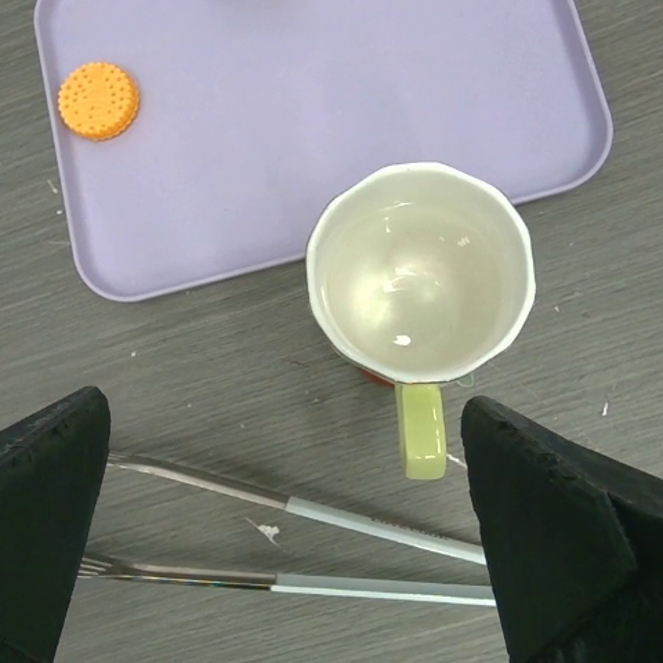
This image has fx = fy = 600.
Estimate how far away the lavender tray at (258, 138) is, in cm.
34.4
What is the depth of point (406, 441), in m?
0.225
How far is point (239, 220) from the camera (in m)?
0.348
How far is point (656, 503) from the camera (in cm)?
7.9
